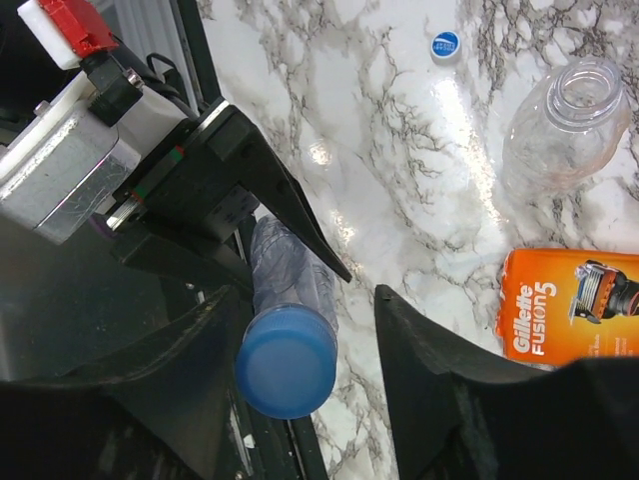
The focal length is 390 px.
Input: How far is the loose blue cap @ x=444, y=44 to point x=165, y=319 (metres)? No need to be exact. Tell me briefly.
Output: Approximately 0.47 metres.
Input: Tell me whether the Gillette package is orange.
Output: Yes, the Gillette package is orange.
Input: Tell me the distance from the viewpoint to the loose blue cap @ x=444, y=44. [metres] No need to be exact. Answer in a sentence.
Output: I'd estimate 0.39 metres.
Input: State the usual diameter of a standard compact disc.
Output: About 12 centimetres.
Input: Give me the range from the camera to point x=211, y=88. [metres] No need to be exact. Tell me briefly.
Output: Approximately 0.51 metres.
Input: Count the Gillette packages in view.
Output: One.
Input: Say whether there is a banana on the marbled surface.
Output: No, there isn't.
Input: what is distance of point x=298, y=200 to the camera
[metres] No need to be exact. Answer in a sentence.
Output: Its depth is about 0.21 metres.
